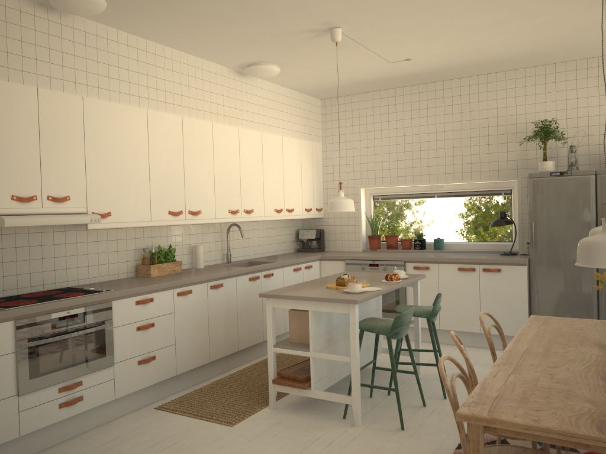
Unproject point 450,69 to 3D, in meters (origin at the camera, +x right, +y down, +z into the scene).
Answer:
(1.54, -1.61, 5.50)

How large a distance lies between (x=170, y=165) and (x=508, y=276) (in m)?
3.39

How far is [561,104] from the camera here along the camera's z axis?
5.37 meters

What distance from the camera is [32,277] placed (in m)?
3.77

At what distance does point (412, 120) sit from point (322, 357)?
3.52 metres

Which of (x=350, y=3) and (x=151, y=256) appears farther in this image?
(x=151, y=256)

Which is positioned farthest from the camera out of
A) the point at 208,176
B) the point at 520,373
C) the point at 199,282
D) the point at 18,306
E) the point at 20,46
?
the point at 208,176

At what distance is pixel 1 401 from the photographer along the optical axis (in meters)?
3.02

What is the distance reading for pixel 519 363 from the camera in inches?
90.5

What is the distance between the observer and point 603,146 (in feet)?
17.0

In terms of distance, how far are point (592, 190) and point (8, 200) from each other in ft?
15.6

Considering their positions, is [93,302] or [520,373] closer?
[520,373]

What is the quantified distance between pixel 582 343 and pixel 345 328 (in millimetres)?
1881

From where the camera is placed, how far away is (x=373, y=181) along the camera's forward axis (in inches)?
255

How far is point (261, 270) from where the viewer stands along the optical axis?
5.24 m

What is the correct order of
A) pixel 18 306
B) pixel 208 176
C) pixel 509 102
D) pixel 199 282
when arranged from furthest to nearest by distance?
pixel 509 102, pixel 208 176, pixel 199 282, pixel 18 306

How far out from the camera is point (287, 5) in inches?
144

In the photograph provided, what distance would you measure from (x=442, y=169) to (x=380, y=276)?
2.03m

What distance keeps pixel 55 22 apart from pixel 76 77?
1.23 ft

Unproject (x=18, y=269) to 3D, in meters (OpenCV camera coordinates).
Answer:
(-2.00, 0.33, 3.68)

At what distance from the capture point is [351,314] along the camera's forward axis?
3.50 m

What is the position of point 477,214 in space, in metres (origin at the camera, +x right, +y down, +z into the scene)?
(2.00, -0.10, 6.00)

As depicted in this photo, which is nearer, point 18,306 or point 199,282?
point 18,306
